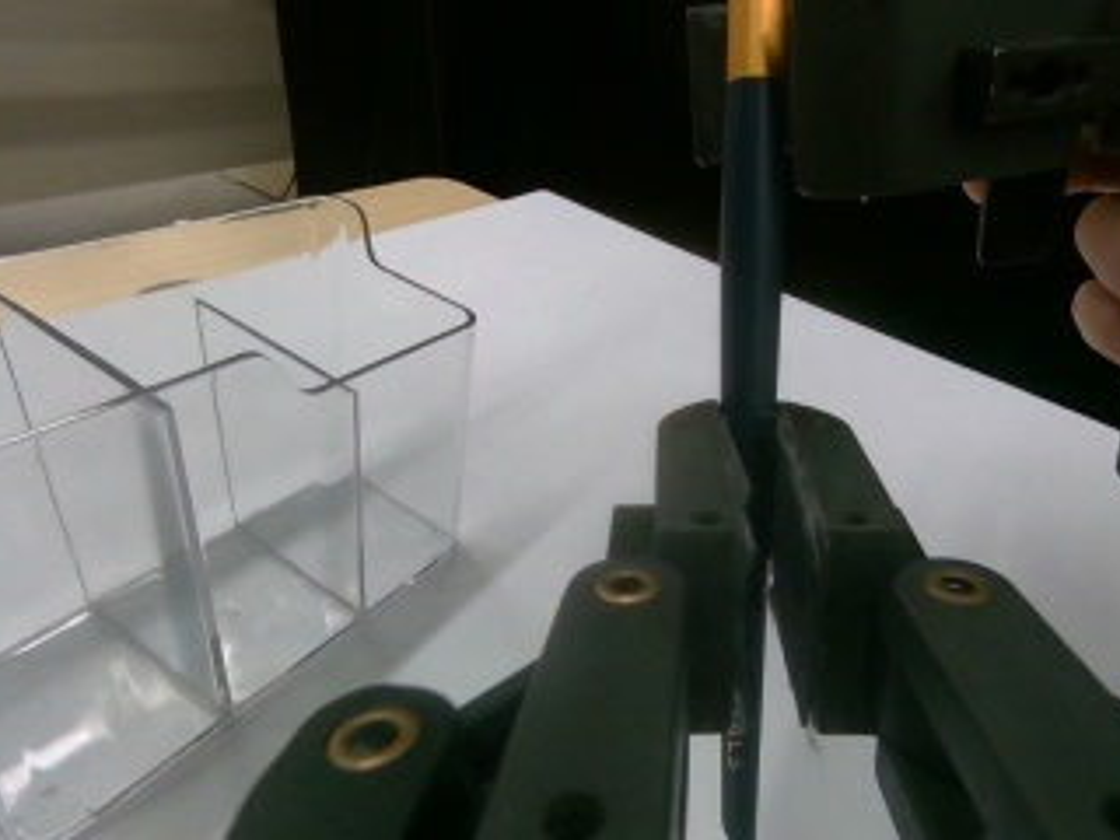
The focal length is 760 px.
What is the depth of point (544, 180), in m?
1.256
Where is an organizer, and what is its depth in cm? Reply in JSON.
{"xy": [197, 411], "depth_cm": 14.1}
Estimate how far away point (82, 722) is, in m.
0.150
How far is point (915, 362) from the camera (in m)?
0.446
